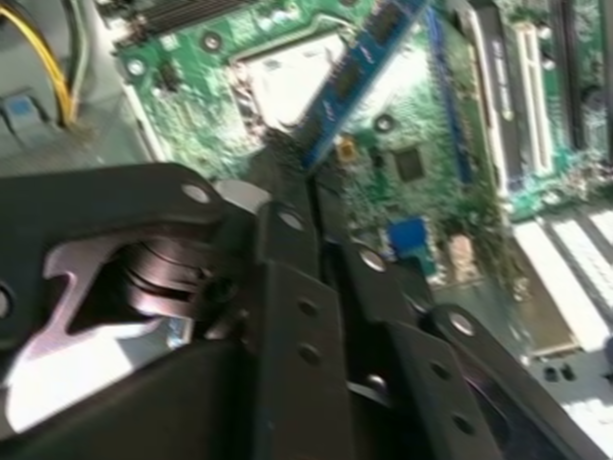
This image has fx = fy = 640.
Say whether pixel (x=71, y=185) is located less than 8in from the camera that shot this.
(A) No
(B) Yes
B
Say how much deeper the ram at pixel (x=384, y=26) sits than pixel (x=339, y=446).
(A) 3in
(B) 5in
A
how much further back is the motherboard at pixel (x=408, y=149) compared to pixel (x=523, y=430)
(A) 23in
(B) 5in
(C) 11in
C
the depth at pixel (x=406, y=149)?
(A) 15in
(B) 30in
A
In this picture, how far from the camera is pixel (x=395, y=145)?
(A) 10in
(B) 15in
B
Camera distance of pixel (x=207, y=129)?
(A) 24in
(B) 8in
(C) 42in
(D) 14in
D
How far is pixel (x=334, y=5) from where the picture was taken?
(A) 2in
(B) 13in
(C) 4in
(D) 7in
B
